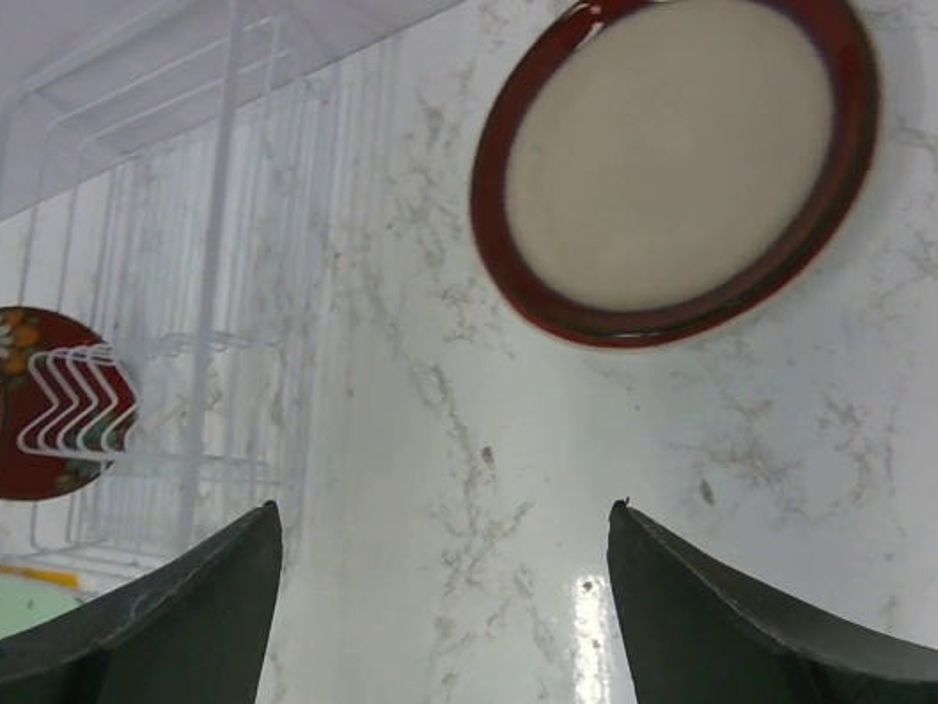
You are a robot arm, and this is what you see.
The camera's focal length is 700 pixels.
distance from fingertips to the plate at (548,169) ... 11 in
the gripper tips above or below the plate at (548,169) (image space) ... below
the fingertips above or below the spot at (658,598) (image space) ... above
